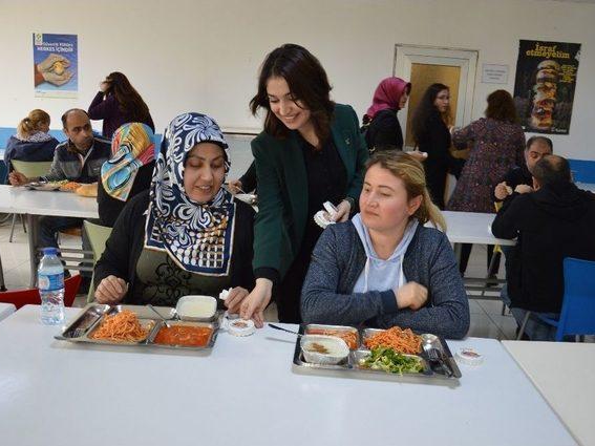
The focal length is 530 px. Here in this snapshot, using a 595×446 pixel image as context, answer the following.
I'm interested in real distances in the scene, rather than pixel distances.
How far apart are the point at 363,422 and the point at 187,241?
1.08 meters

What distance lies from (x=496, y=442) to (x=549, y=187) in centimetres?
197

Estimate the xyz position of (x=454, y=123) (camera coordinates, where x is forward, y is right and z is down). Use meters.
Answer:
(6.58, 1.95, -1.23)

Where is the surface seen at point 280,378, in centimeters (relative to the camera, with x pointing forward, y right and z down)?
(137, -4, 40)

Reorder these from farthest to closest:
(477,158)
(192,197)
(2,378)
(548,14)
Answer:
1. (548,14)
2. (477,158)
3. (192,197)
4. (2,378)

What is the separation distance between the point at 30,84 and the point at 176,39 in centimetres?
193

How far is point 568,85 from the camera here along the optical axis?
6.49m

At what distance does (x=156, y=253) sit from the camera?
6.62 feet

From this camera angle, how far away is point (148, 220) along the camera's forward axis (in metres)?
2.03

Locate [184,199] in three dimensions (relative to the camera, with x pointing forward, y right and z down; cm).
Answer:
(205, -44, -9)

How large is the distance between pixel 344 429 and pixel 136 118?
14.5ft

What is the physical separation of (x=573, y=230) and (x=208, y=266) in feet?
6.26

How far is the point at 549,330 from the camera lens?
9.37 ft

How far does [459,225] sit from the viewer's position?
3526 millimetres

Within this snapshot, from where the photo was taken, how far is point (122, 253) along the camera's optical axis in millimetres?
2078

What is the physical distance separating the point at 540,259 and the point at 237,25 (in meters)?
4.82

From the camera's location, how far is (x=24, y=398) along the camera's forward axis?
1.22 metres

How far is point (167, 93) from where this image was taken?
657 cm

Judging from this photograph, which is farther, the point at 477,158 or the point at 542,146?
the point at 477,158

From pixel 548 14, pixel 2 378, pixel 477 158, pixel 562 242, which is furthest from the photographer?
pixel 548 14

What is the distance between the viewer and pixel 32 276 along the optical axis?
3.84m

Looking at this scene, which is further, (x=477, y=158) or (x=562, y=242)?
(x=477, y=158)

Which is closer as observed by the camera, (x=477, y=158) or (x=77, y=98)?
(x=477, y=158)
